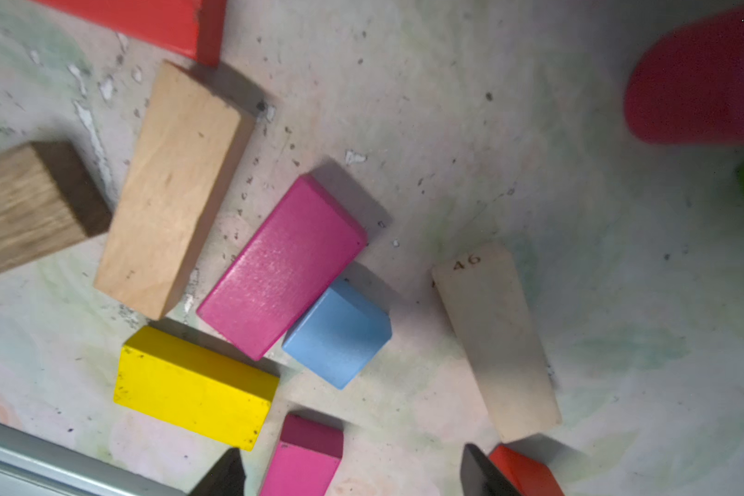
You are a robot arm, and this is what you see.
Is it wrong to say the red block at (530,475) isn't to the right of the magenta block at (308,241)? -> Yes
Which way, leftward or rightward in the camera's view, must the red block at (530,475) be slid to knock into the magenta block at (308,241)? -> Leftward
